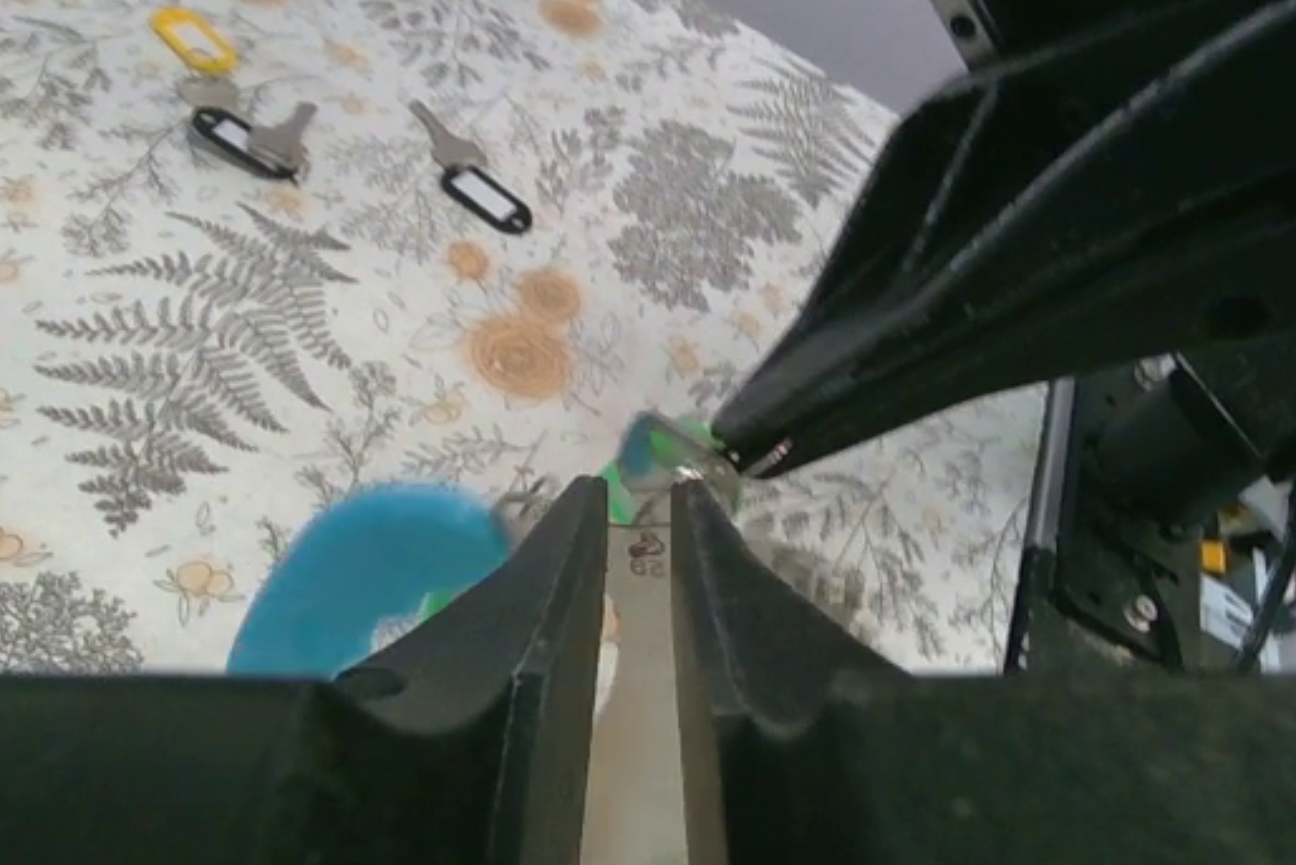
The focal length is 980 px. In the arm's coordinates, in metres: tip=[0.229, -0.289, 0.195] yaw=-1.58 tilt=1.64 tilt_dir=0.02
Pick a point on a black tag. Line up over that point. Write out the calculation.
Black tag: at (487, 200)
Spot straight below the gripper: (409, 863)
Offset right in the image ≈ -0.015 m (as if seen from straight overhead; perspective puts the point's pixel right of the landing spot)
Offset up in the image ≈ 0.283 m
Image right, in the arm's axes = (cos(yaw), sin(yaw)) = (cos(-1.58), sin(-1.58)) = (-0.009, -1.000)
Image up, in the arm's axes = (-sin(yaw), cos(yaw)) = (1.000, -0.009)
Move = offset right × image right + offset up × image up = -0.015 × (-0.009, -1.000) + 0.283 × (1.000, -0.009) = (0.283, 0.012) m
Goal = tip + move = (0.229, -0.289) + (0.283, 0.012) = (0.512, -0.277) m
Length of the move = √(0.283² + 0.012²) = 0.283 m
Already lined up (within 0.02 m)? 0.283 ≥ 0.02, so no
